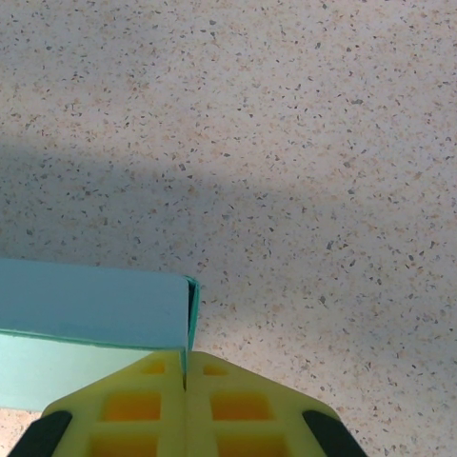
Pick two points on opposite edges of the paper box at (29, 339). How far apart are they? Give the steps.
Actual size ≈ 4.4 cm
Edge pixels: (23, 409), (37, 262)
Size in pixels = √((37 − 23)² + (409 − 262)²) = 148 px
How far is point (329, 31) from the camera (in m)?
0.248
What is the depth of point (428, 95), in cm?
23.8
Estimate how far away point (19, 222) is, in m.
0.219
